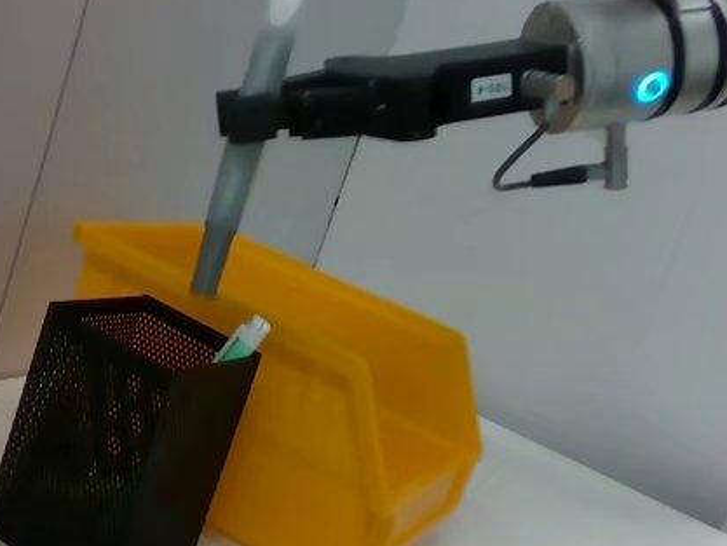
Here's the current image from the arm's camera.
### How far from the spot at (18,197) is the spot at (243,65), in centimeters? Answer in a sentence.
The spot at (243,65) and the spot at (18,197) sit about 21.7 cm from each other.

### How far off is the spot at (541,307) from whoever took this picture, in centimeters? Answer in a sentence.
The z-distance from the camera to the spot at (541,307) is 91.9 cm.

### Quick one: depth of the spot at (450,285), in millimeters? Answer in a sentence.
From the lens, the spot at (450,285) is about 948 mm away.

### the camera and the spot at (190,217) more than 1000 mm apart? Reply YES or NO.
NO

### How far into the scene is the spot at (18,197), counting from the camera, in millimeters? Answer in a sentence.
In camera coordinates, the spot at (18,197) has a depth of 587 mm.

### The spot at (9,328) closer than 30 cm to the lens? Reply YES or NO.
NO

